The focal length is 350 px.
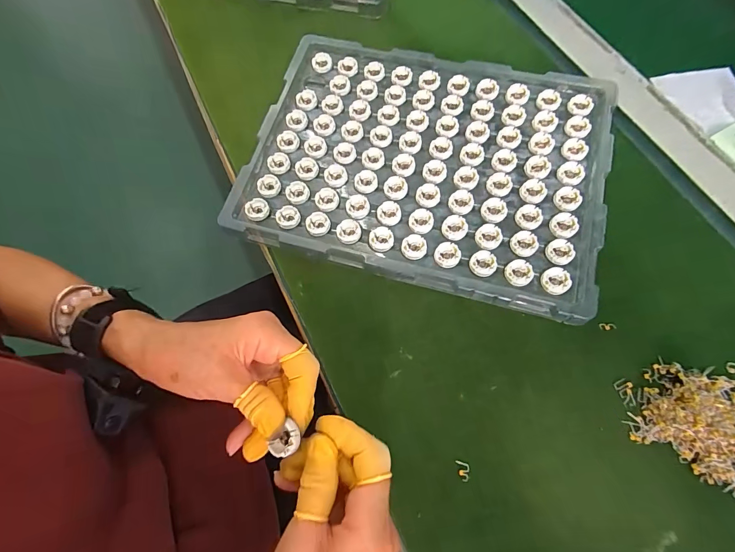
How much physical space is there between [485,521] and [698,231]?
1.021 ft

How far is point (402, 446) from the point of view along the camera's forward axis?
10.97 inches

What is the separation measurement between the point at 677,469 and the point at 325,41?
1.706 feet

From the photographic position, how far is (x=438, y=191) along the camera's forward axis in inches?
13.24

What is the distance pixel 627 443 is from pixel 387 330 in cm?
20.4

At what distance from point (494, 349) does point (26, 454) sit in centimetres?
32.1

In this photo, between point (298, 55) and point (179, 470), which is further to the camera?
point (298, 55)

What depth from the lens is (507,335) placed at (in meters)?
0.300

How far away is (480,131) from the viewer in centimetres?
35.7

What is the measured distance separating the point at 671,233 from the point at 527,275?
0.457 ft

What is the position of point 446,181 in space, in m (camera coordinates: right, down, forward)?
(0.078, -0.094, 0.344)

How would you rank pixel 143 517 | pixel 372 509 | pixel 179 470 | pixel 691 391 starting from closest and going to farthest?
1. pixel 372 509
2. pixel 143 517
3. pixel 691 391
4. pixel 179 470

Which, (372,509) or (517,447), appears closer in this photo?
(372,509)

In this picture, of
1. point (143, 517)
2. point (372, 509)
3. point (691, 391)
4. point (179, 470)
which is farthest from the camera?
point (179, 470)

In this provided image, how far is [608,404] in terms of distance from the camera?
10.92 inches

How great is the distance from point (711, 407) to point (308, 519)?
294 millimetres

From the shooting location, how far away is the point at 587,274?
0.988ft

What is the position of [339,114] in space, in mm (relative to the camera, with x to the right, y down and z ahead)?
(-31, -176, 379)

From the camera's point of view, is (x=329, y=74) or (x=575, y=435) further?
(x=329, y=74)

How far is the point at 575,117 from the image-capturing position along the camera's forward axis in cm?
35.3

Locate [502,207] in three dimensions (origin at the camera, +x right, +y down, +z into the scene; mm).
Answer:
(127, -64, 327)

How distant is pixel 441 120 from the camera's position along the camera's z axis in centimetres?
36.2

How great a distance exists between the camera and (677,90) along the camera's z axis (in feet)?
1.261
